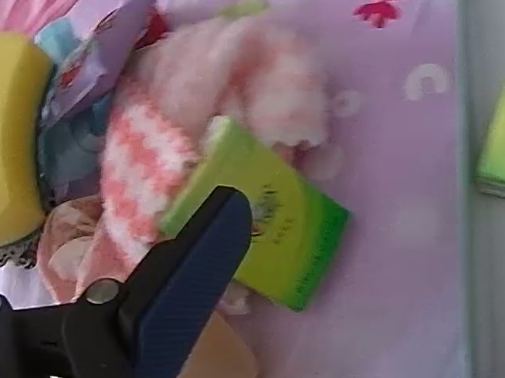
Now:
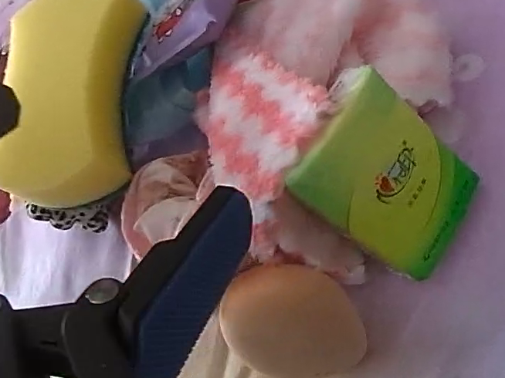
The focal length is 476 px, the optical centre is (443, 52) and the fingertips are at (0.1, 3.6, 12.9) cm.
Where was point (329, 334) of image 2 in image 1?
[220, 360]
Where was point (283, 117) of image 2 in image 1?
[158, 165]
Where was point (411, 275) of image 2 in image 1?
[289, 306]
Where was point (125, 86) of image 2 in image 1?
[37, 134]
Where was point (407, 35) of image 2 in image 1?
[281, 77]
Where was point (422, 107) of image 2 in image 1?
[298, 147]
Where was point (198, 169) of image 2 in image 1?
[99, 211]
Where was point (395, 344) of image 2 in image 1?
[282, 369]
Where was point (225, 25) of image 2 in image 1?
[120, 73]
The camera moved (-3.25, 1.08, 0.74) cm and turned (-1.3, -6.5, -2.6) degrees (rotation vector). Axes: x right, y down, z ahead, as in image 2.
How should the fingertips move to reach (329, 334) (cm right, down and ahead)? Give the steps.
Same point in image 1: (220, 360)
Lens distortion: too large to triangulate
Estimated depth ≈ 12.8 cm
Right of the camera ≈ -3.6 cm
Down from the camera ≈ 8.9 cm
Offset = (right, down, depth) - fingertips = (-3.6, 8.9, 12.8) - (0.1, 3.6, 12.9) = (-3.7, 5.3, -0.1) cm
Between the fingers? no
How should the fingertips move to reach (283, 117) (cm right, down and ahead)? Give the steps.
Same point in image 1: (158, 165)
Lens distortion: too large to triangulate
Estimated depth ≈ 14.0 cm
Right of the camera ≈ -4.9 cm
Down from the camera ≈ 2.0 cm
Offset = (right, down, depth) - fingertips = (-4.9, 2.0, 14.0) - (0.1, 3.6, 12.9) = (-5.0, -1.6, 1.1) cm
Between the fingers? no
